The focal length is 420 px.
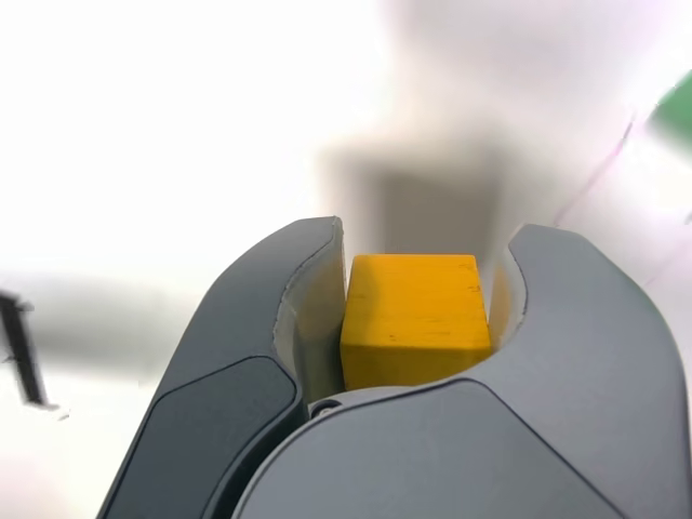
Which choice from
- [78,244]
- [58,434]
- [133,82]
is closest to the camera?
[133,82]

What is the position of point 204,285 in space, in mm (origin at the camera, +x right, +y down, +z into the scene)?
(-85, 16, 260)

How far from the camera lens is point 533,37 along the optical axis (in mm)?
157

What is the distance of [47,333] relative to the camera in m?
0.313

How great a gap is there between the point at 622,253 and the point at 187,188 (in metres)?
0.222

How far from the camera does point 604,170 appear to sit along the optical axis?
18.3 centimetres

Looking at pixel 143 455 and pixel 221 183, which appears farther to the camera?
pixel 221 183

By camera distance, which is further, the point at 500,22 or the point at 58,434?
the point at 58,434

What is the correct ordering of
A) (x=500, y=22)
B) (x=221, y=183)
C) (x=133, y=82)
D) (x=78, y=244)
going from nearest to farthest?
(x=500, y=22)
(x=133, y=82)
(x=221, y=183)
(x=78, y=244)

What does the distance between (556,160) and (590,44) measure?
0.046m

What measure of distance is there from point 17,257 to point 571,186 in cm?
32.4

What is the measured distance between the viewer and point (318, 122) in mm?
189

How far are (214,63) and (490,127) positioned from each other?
0.121 m

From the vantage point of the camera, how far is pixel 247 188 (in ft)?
0.705

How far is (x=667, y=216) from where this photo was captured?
0.192 meters

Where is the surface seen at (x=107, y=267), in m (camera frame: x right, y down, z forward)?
(-0.147, 0.005, 0.262)

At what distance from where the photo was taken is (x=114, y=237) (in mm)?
247

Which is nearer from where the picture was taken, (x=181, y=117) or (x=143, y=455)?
(x=143, y=455)

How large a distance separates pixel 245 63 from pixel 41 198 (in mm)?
151

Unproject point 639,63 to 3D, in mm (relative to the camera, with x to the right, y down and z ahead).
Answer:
(112, -74, 157)

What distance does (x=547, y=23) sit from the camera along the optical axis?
0.505ft

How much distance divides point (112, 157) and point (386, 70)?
144mm

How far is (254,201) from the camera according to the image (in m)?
0.219
